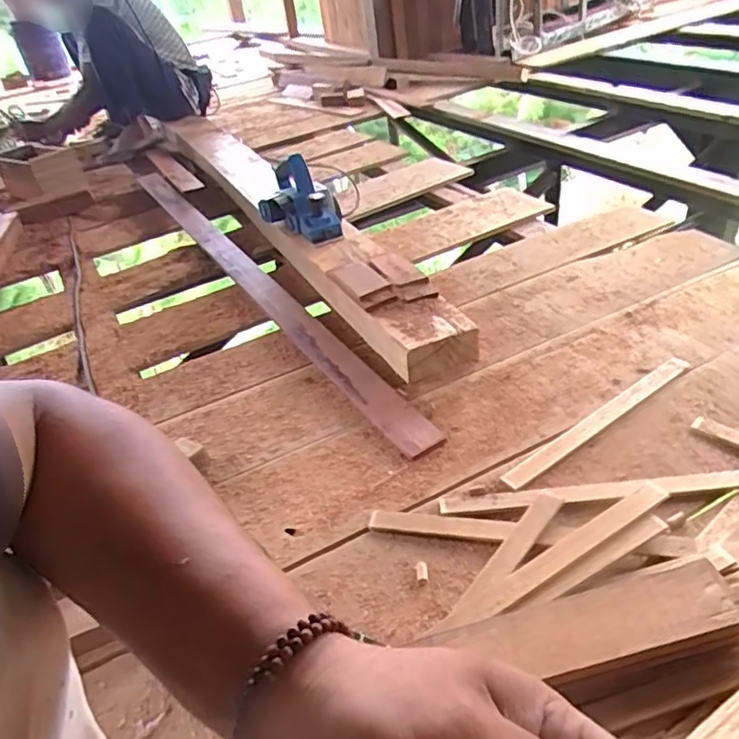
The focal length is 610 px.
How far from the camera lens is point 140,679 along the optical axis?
0.670 metres

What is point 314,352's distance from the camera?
1.097 m

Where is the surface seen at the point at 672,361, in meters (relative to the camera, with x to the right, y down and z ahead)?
(0.488, -0.012, 0.983)

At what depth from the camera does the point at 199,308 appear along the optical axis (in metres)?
1.292

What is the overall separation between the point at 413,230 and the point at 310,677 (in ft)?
4.339

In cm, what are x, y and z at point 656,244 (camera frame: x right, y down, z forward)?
(60.9, -26.5, 129.5)

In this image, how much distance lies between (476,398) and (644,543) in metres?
0.343

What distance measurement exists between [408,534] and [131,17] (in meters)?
1.921

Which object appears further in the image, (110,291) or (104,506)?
(110,291)

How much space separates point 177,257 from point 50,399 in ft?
4.081

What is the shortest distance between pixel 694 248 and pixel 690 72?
1.336 metres

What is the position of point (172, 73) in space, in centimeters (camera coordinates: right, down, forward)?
(-71.1, -106.6, 219.9)

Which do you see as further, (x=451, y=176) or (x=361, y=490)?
(x=451, y=176)

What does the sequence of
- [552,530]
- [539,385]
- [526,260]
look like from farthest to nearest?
[526,260] → [539,385] → [552,530]

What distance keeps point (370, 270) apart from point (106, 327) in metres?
0.596

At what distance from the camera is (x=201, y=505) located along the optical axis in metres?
0.287

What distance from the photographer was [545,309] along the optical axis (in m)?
1.161

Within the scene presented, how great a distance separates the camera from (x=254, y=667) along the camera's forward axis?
22.1cm

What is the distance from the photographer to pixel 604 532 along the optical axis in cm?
71.1

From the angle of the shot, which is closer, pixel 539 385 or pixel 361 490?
pixel 361 490

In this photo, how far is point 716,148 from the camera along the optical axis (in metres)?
2.290

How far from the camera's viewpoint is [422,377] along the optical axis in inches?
39.69

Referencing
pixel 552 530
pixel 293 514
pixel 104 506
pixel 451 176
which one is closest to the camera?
pixel 104 506
